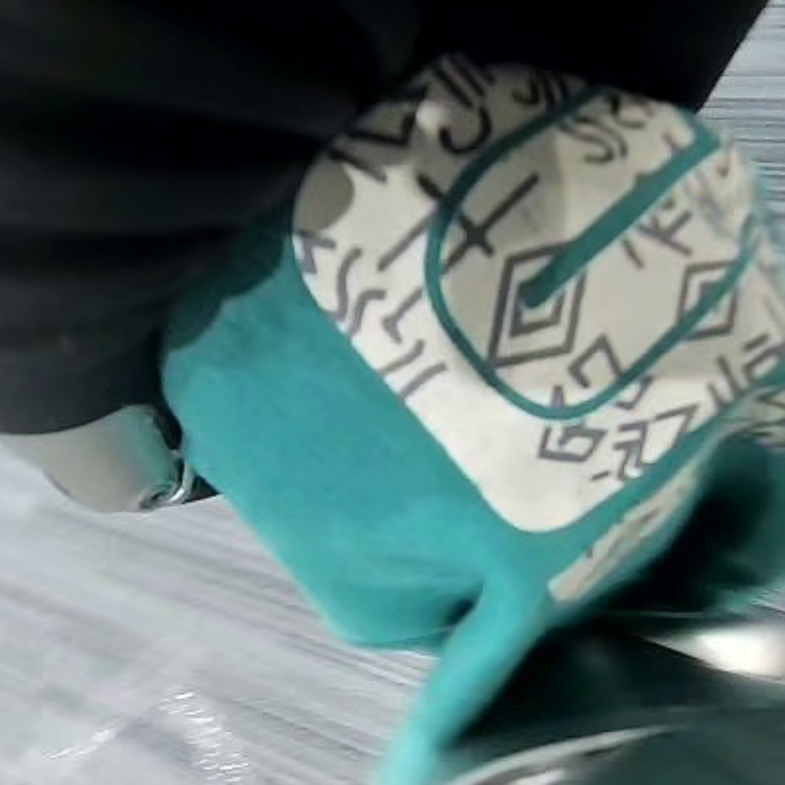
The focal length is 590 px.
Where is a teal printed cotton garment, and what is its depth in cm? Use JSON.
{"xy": [519, 385], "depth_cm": 6.5}
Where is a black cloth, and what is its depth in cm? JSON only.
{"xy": [42, 132], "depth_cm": 4.9}
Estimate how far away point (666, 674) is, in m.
0.104
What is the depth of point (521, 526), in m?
0.071
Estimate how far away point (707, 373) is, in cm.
6.7
